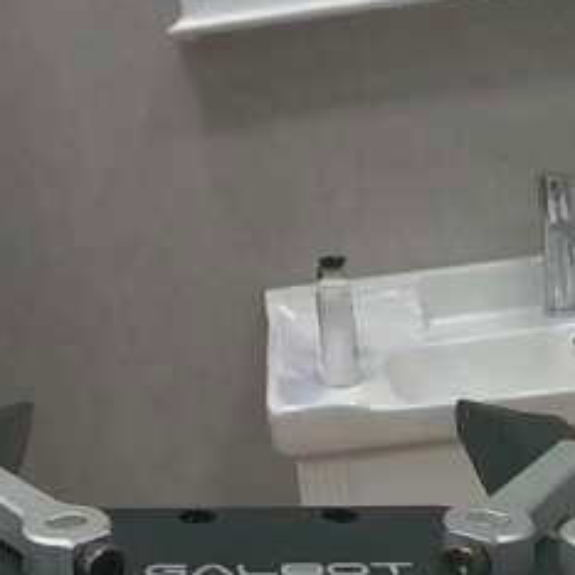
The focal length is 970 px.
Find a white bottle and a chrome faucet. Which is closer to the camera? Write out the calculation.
White bottle: at (336, 312), depth ≈ 105.2 cm
Chrome faucet: at (568, 243), depth ≈ 121.9 cm
Depths: 105.2 < 121.9
Closer to the camera: white bottle
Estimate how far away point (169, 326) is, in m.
1.350
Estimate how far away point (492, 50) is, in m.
1.277
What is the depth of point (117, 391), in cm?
136.5
